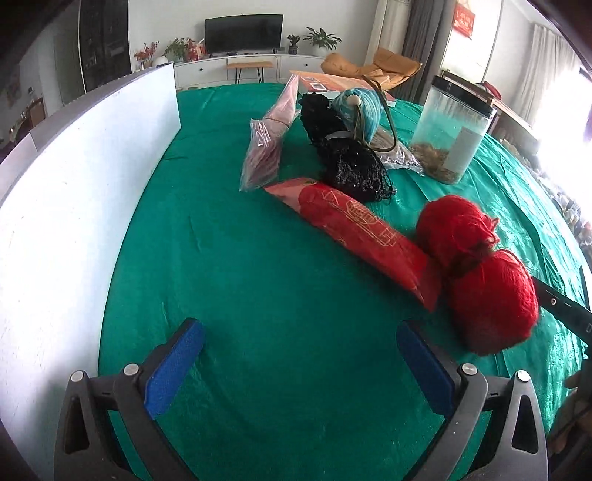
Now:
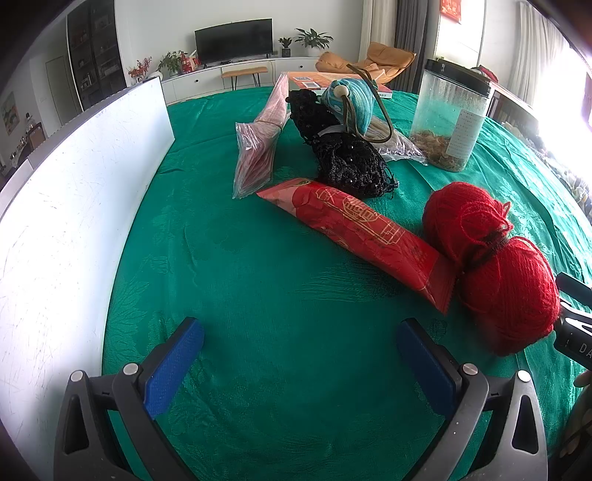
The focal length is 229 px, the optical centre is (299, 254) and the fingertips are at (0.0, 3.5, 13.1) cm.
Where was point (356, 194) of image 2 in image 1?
[358, 197]
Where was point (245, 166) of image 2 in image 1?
[254, 161]
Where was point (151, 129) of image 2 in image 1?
[159, 115]
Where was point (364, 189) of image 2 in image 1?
[365, 194]
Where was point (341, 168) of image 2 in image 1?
[346, 173]
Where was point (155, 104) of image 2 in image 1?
[166, 91]
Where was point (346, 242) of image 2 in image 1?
[346, 241]
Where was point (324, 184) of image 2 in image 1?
[329, 186]
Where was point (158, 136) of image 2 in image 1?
[165, 123]
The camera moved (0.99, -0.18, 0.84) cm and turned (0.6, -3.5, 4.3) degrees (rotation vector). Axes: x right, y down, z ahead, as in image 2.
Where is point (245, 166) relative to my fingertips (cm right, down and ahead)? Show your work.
In image 1: (254, 161)
Lens distortion: small
Without the rotation = (254, 161) rotated by (-0.6, 3.5, -4.3) degrees = (262, 168)
Disparity in x = 262 − 245 = 17 px
Pixels from centre = 262 − 299 = -37 px
Depth = (focal length × move right − pixels from centre × move ahead) / disparity = (229 × 0.99 − (-37) × 0.84) / 17 = (226.71 − (-31.08)) / 17 = 257.79 / 17 = 15.2 cm
Right of the camera ≈ -3.9 cm
Down from the camera ≈ -6.3 cm
From the fingertips = (right, down, depth) − fingertips = (-3.9, -6.3, 15.2) − (0.0, 3.5, 13.1) = (-3.9, -9.8, 2.1) cm
Between the fingers? no
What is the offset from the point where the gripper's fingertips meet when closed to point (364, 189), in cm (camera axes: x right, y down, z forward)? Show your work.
In image 1: (365, 194)
Lens distortion: too large to triangulate
Depth ≈ 14.9 cm
Right of the camera ≈ 4.5 cm
Down from the camera ≈ -4.5 cm
From the fingertips = (right, down, depth) − fingertips = (4.5, -4.5, 14.9) − (0.0, 3.5, 13.1) = (4.5, -8.0, 1.8) cm
Between the fingers? no
